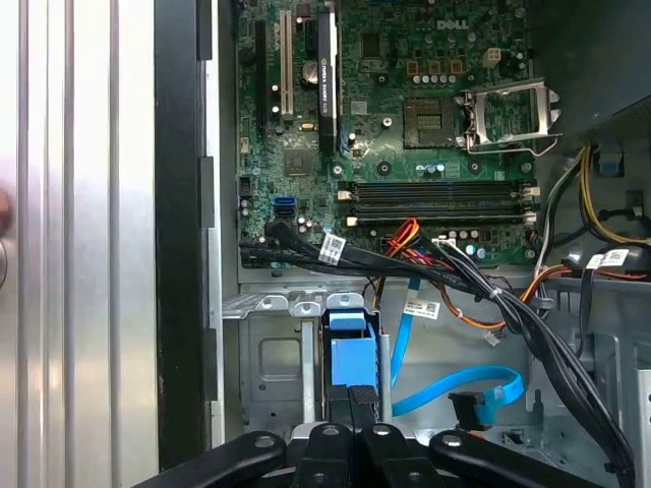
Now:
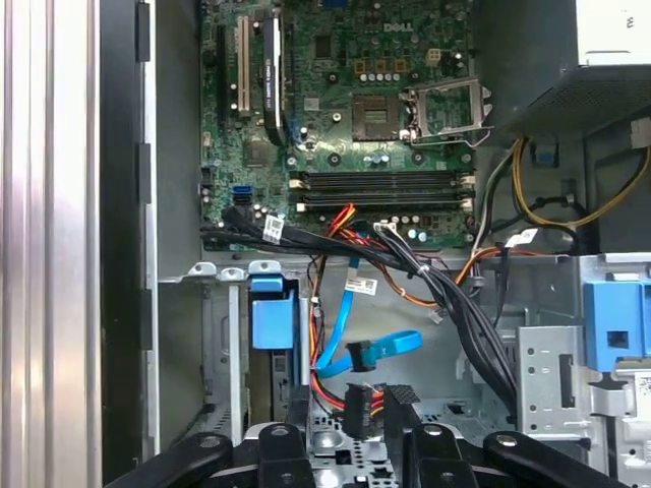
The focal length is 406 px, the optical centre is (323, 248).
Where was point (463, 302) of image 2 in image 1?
[544, 332]
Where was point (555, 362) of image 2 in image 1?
out of view
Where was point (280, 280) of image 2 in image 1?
[362, 315]
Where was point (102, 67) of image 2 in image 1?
[157, 66]
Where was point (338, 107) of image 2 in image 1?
[388, 111]
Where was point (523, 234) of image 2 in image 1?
[609, 255]
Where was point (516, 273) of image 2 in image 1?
[597, 298]
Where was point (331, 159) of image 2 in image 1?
[380, 167]
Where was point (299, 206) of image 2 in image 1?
[350, 220]
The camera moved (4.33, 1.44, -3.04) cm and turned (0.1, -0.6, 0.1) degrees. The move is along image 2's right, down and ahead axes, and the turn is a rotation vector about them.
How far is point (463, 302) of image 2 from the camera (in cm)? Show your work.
Match in image 1: (544, 332)
Lens distortion: small
Corrected for the turn = (544, 332) rotated by (-0.1, 0.6, -0.1) degrees = (550, 333)
Shift in x = 550 − 463 = 87 px
Pixels from centre = 550 − 323 = 227 px
Depth = (focal length × move right − pixels from centre × move ahead) ÷ shift = (406 × 4.33 − 227 × (-3.04)) ÷ 87 = (1757.98 − (-690.08)) ÷ 87 = 2448.06 ÷ 87 = 28.1 cm
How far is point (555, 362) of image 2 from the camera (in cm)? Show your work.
Match in image 1: out of view, so can't triangulate
Depth by eye ≈ 21.3 cm
